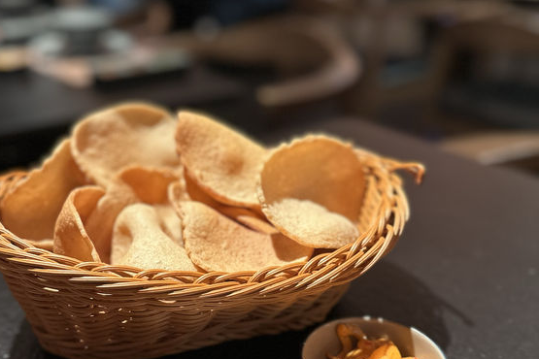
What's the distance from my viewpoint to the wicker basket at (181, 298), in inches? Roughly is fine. 17 inches
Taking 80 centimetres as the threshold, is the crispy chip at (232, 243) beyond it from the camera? No
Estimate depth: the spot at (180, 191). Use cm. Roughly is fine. 55 centimetres
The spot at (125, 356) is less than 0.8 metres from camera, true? Yes
